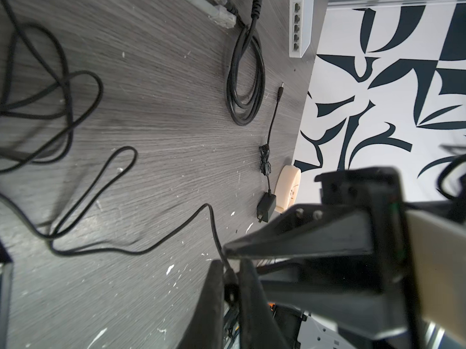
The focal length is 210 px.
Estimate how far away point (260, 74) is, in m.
0.296
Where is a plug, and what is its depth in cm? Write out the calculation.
Pixel: (267, 204)
Edge pixels: (259, 221), (271, 193)
Size in pixels = √((271 - 259)² + (221 - 193)²) = 30 px
True size ≈ 6.2 cm
Distance from the camera = focal length · true size / size in pixels = 210 · 6.2 / 30 = 43.4 cm
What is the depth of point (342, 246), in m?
0.110
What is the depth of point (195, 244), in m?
0.260
